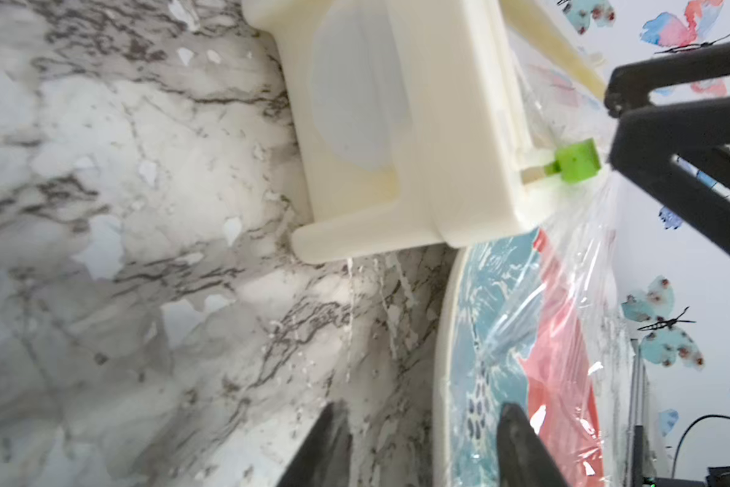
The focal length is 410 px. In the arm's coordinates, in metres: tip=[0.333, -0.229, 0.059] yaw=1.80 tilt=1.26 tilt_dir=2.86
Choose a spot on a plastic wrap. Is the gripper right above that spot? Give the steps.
Plastic wrap: pixel (531, 342)
Spot straight below the gripper: (284, 421)
Offset right in the image: about 0.157 m
Offset up in the image: about 0.040 m
Image right, in the arm's axes = (cos(yaw), sin(yaw)) = (cos(1.80), sin(1.80)) = (-0.227, 0.974)
Image up, in the arm's axes = (-sin(yaw), cos(yaw)) = (-0.974, -0.227)
Move = offset right * image right + offset up * image up = 0.157 * (-0.227, 0.974) + 0.040 * (-0.974, -0.227) = (-0.075, 0.144) m
New position = tip + move = (0.333, -0.229) + (-0.075, 0.144) = (0.258, -0.085) m
Distance to move = sqrt((-0.075)^2 + 0.144^2) = 0.162 m
Lined up (within 0.02 m)? 0.162 >= 0.02, so no
